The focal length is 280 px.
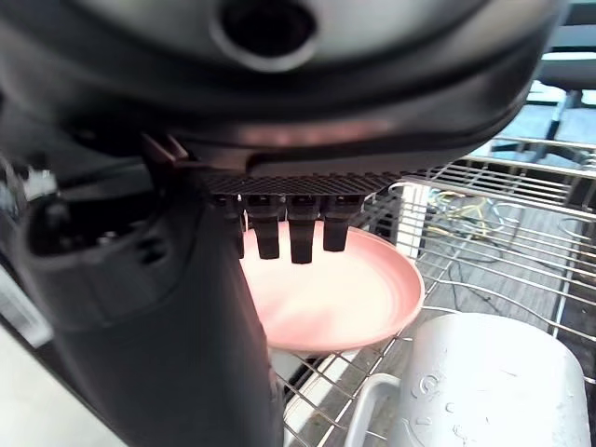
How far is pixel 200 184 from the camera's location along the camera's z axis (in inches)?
2.48

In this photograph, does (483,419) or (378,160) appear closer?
(378,160)

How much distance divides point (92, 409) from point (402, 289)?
30.5 centimetres

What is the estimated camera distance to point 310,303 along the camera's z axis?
245 mm

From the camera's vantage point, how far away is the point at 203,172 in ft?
0.210

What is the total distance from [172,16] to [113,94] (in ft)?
0.052

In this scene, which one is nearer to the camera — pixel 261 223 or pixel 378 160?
pixel 378 160

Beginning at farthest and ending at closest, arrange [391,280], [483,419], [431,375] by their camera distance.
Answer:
[391,280], [431,375], [483,419]

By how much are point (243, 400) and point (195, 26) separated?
0.083 m

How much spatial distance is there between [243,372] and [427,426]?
122 millimetres

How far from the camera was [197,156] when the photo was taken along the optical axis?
0.057m

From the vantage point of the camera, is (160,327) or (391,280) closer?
(160,327)

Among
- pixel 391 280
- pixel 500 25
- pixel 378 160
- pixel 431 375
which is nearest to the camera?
pixel 500 25

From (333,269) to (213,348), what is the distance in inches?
8.68

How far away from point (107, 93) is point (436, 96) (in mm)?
55

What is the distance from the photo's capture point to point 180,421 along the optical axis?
66 millimetres

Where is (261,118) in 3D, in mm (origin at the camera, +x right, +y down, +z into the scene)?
(-6, -20, 50)

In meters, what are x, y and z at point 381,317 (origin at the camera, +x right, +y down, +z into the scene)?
(0.066, 0.066, 0.220)

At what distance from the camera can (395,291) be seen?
0.255m

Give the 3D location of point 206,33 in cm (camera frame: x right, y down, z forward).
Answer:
(-1.3, -2.8, 3.9)

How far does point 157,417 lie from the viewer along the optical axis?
0.062m

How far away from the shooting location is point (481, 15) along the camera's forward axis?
40mm

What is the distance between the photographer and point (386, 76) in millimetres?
45
